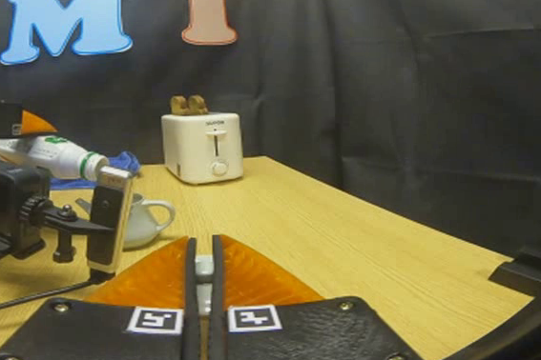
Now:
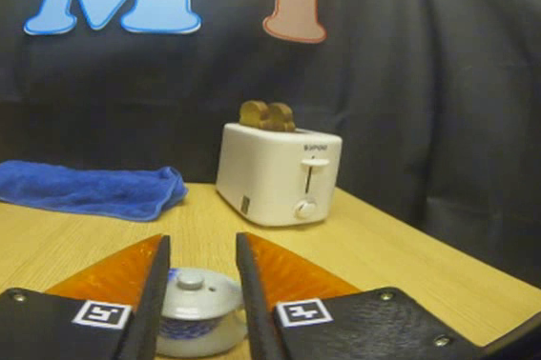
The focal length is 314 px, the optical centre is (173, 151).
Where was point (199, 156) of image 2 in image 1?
[150, 142]
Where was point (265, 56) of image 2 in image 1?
[189, 60]
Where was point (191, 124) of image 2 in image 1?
[138, 119]
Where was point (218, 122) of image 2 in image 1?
[157, 115]
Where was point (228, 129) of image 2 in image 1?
[163, 119]
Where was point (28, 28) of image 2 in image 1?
[3, 59]
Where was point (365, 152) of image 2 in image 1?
[282, 126]
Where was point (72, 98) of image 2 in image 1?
[45, 111]
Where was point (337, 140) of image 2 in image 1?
[234, 116]
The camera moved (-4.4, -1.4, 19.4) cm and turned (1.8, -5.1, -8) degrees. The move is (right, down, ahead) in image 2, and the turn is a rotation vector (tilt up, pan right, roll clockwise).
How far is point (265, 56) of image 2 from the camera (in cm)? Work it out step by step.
Match in image 1: (189, 60)
Lens distortion: too large to triangulate
Depth ≈ 58.4 cm
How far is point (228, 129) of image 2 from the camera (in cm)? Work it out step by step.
Match in image 1: (163, 119)
Lens distortion: small
With the camera's turn undone = (163, 119) rotated by (-1.8, 5.1, 8) degrees = (195, 130)
Disparity in x = 195 - 228 = -33 px
Pixels from centre = 195 - 173 = 22 px
Depth = (focal length × move right - pixels from centre × move ahead) / disparity = (314 × (-4.4) - 22 × 19.4) / (-33) = (-1381.6 - 426.8) / (-33) = -1808.4 / (-33) = 54.8 cm
